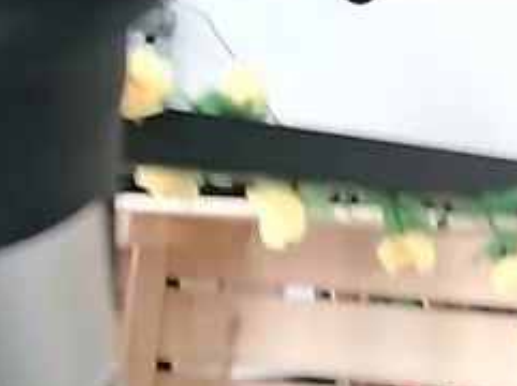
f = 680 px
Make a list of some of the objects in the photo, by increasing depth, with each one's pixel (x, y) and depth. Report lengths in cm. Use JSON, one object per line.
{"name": "green leaf", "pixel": [211, 104], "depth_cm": 35.4}
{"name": "green leaf", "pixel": [391, 215], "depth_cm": 40.1}
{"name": "green leaf", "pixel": [412, 213], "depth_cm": 40.7}

